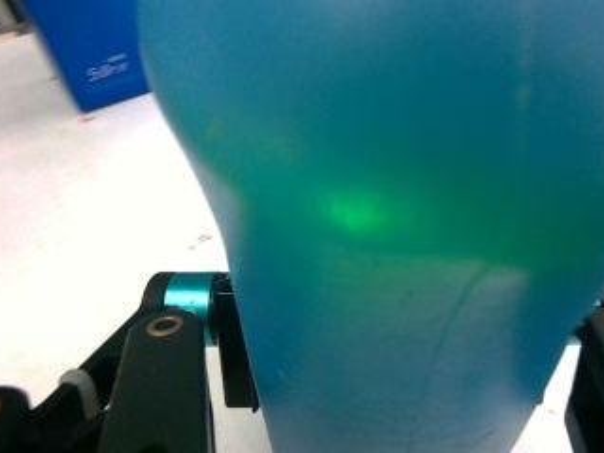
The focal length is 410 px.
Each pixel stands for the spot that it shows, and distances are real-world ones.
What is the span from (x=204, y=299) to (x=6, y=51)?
0.53 metres

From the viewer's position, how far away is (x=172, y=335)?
70 mm

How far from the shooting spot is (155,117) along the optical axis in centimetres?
36.1

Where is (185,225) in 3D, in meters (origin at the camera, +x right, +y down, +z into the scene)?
(-0.075, -0.001, 0.271)

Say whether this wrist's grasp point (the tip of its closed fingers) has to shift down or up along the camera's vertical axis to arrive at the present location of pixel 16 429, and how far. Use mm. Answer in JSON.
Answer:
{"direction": "down", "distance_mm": 20}

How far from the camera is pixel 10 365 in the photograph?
209mm

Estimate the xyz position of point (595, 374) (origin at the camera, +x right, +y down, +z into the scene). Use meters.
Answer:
(0.049, 0.025, 0.065)

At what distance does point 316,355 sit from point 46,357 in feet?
0.66

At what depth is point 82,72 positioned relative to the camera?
347mm

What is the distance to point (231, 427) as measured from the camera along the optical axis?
183 millimetres

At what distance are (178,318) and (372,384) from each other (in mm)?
36

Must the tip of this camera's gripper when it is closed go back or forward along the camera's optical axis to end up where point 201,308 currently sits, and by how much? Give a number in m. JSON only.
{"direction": "back", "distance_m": 0.024}

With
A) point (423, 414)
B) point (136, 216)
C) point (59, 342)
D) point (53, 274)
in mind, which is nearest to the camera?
point (423, 414)

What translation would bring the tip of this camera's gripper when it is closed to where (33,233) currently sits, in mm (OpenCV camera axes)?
(-187, -2, 160)

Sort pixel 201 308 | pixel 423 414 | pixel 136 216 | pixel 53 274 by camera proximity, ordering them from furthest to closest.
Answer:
pixel 136 216 → pixel 53 274 → pixel 201 308 → pixel 423 414

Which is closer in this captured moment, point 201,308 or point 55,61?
point 201,308

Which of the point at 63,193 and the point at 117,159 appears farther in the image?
the point at 117,159

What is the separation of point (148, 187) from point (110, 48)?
13.9cm

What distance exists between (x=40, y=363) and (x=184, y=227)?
0.10 metres

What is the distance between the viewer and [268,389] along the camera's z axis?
0.08 meters

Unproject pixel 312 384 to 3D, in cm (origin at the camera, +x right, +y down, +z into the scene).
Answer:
(0.2, 2.6, 6.8)

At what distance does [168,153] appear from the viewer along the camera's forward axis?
12.78 inches

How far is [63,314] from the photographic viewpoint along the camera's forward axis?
8.99 inches

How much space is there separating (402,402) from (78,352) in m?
0.20

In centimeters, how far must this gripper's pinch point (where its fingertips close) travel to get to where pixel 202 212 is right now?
18.6

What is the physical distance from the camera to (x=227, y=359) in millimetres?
92

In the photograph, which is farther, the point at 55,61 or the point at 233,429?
the point at 55,61
